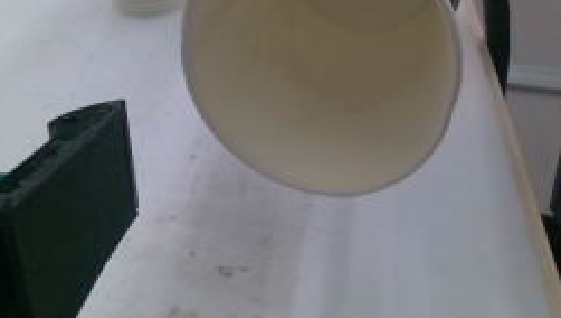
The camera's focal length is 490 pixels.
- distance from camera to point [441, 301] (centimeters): 24.6
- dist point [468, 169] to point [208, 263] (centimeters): 16.6
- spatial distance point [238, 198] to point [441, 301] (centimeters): 12.4
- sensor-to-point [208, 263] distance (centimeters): 26.5
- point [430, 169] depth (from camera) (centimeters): 30.0
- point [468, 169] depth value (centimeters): 29.9
